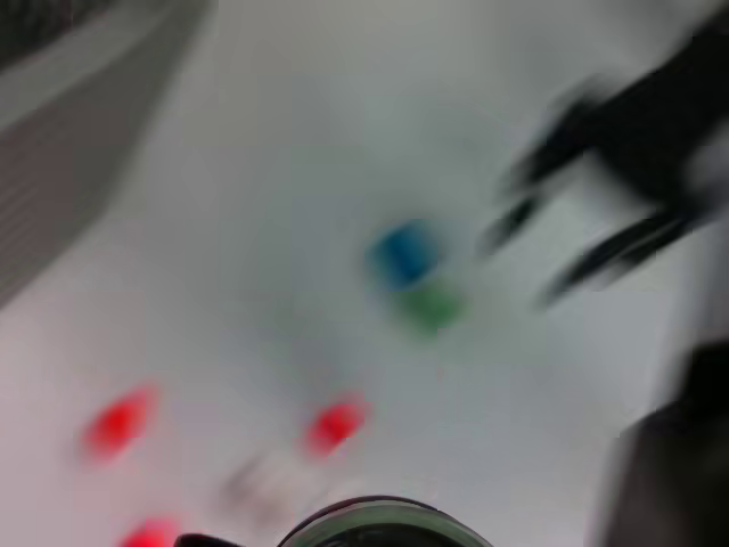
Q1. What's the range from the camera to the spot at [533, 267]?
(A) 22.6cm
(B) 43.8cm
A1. B

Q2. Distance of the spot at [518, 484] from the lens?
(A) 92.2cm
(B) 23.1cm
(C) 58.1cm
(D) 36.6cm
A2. D

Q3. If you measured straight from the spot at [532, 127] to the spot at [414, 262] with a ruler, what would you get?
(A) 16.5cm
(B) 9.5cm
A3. A

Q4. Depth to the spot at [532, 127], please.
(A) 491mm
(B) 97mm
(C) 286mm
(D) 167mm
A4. A

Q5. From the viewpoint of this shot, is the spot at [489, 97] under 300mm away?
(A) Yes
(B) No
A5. B

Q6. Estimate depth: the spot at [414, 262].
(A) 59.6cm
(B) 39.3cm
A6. B

